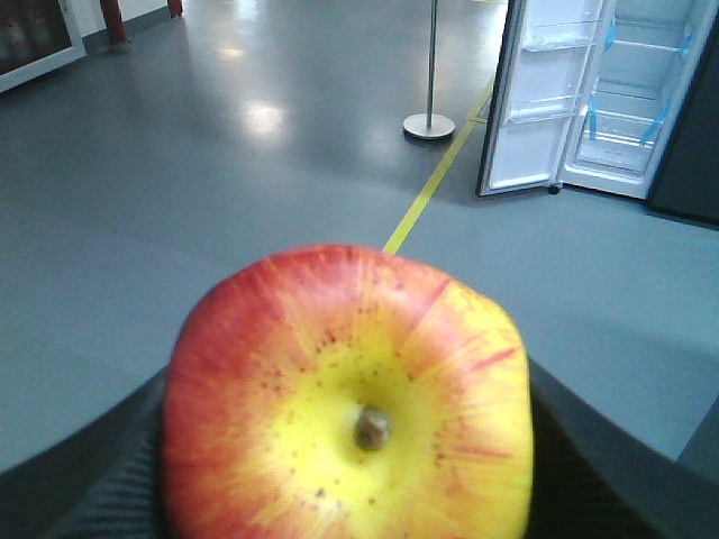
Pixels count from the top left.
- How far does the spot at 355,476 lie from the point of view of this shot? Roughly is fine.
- 9 cm
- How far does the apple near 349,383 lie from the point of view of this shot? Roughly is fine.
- 9 cm
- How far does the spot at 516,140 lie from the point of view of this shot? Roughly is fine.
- 220 cm
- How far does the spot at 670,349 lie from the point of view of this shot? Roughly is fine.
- 173 cm
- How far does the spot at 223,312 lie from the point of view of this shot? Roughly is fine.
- 9 cm
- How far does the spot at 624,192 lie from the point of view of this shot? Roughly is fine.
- 240 cm
